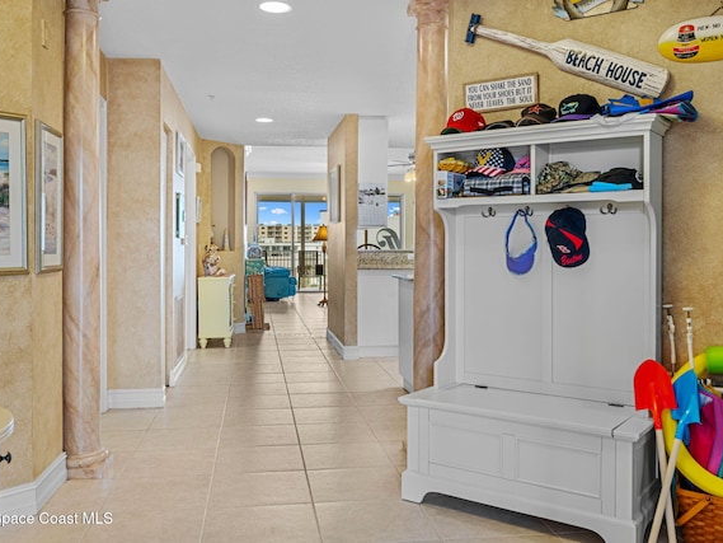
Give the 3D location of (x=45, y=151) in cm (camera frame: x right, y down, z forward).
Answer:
(-147, -55, 324)

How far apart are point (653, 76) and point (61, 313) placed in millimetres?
3004

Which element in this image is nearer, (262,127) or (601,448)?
(601,448)

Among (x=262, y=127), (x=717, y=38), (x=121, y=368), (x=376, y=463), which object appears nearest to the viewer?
(x=717, y=38)

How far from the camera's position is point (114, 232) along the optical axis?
514cm

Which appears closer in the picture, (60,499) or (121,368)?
(60,499)

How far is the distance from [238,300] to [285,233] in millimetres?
6129

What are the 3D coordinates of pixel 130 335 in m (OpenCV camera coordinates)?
(-1.72, 0.47, 5.21)

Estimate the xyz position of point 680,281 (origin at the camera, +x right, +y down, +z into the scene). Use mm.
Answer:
(1372, 44, 3059)

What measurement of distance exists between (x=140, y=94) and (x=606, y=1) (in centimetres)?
338

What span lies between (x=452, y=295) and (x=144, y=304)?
262cm

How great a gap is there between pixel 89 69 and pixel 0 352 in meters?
1.52

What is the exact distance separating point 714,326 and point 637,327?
0.30 meters

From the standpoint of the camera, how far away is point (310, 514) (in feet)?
10.4

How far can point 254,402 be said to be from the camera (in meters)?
5.38

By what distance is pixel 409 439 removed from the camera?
10.8 feet

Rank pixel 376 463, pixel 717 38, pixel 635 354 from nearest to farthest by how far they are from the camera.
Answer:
pixel 717 38
pixel 635 354
pixel 376 463

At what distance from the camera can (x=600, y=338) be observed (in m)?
3.21

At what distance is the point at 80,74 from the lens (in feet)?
11.7

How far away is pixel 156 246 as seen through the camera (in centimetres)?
520

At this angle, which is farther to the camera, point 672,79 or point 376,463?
point 376,463

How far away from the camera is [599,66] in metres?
3.17

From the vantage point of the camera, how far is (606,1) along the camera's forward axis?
10.5 ft
